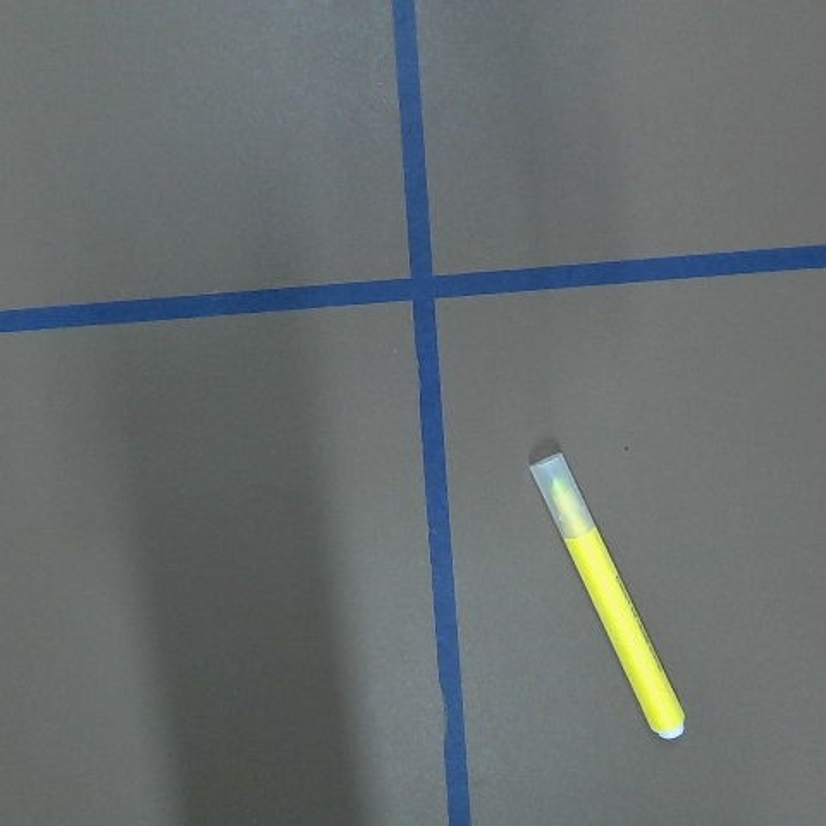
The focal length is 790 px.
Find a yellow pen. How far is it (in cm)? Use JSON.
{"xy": [661, 706], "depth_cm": 35.2}
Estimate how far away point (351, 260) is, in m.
0.360
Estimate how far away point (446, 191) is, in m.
0.357
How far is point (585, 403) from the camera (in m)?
0.358
